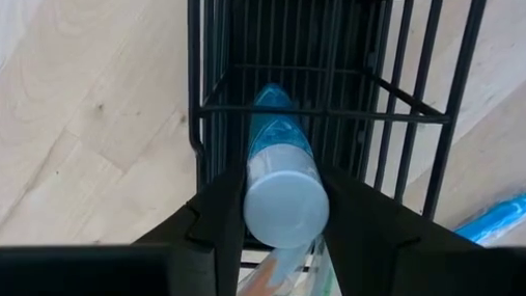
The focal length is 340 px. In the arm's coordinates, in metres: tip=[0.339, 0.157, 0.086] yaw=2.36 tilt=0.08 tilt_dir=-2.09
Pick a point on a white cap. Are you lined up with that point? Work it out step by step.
White cap: pixel (286, 207)
Spot straight below the gripper: (279, 174)
Gap right in the image ≈ -0.001 m
Gap up in the image ≈ 0.004 m
Image right, in the arm's axes = (cos(yaw), sin(yaw)) = (cos(2.36), sin(2.36)) = (-0.710, 0.704)
Image up, in the arm's axes = (-sin(yaw), cos(yaw)) = (-0.704, -0.710)
Move = gap right × image right + gap up × image up = -0.001 × (-0.710, 0.704) + 0.004 × (-0.704, -0.710) = (-0.002, -0.004) m
Target = tip + move = (0.339, 0.157) + (-0.002, -0.004) = (0.337, 0.153) m
Length of the move = √((-0.002)² + (-0.004)²) = 0.004 m
Lined up (within 0.02 m)? 0.004 < 0.02, so yes
